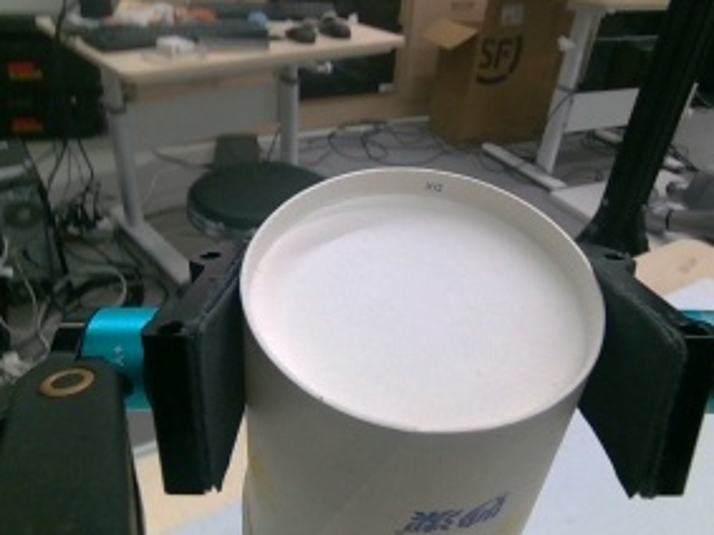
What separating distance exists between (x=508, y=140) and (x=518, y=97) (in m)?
0.21

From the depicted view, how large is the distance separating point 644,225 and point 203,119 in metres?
1.33

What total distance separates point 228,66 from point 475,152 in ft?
5.26

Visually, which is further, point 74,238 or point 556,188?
point 556,188

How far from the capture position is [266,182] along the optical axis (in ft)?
3.91

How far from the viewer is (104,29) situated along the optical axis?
1.30 m

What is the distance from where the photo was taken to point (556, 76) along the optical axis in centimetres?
259.5

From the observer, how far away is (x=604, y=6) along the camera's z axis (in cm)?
184.9

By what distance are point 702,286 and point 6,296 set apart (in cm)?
147.9

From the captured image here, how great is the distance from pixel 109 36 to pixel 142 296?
2.163 feet

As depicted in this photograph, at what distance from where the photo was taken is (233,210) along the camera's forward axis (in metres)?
1.08

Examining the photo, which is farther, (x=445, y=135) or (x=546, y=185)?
(x=445, y=135)

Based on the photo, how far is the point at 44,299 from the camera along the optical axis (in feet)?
4.70

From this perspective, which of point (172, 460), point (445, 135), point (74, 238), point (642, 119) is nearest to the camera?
point (172, 460)

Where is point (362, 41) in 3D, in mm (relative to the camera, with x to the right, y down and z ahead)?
(14, -603, 1469)

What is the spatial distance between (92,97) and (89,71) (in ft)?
0.35

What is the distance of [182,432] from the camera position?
0.256ft

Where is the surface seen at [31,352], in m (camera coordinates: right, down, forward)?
(-0.771, 0.201, 1.288)

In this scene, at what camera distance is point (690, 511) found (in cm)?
35.3

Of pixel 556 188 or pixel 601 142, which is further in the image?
pixel 601 142

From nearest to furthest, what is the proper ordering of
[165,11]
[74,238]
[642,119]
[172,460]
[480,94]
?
[172,460] → [642,119] → [165,11] → [74,238] → [480,94]

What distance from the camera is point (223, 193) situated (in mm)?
1141

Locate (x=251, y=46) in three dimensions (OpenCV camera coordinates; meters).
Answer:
(-0.255, -0.532, 1.323)
